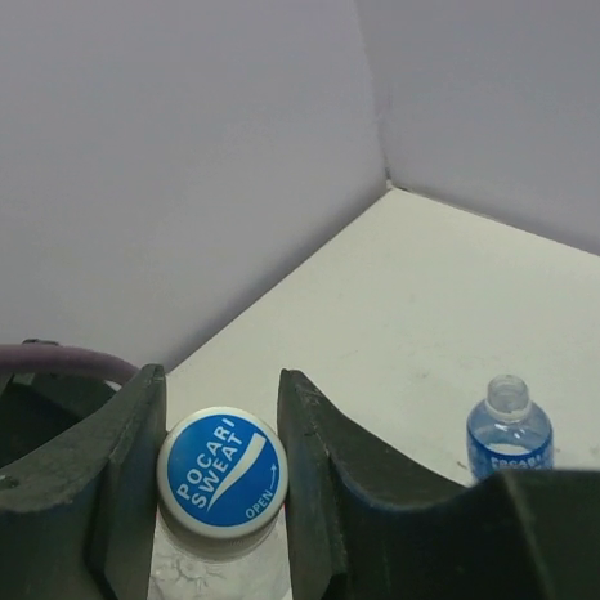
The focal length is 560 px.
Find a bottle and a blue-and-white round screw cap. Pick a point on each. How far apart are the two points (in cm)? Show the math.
Bottle: at (507, 419), depth ≈ 41.0 cm
Blue-and-white round screw cap: at (223, 477), depth ≈ 11.9 cm
Gap across the image ≈ 21.0 cm
Depth gap = 41.0 - 11.9 = 29.1 cm
Distance = sqrt(gap across the image^2 + depth gap^2) = sqrt(21.0^2 + 29.1^2) = 35.9 cm
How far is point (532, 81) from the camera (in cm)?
64.5
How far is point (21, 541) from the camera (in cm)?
4.8
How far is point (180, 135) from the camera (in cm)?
68.7
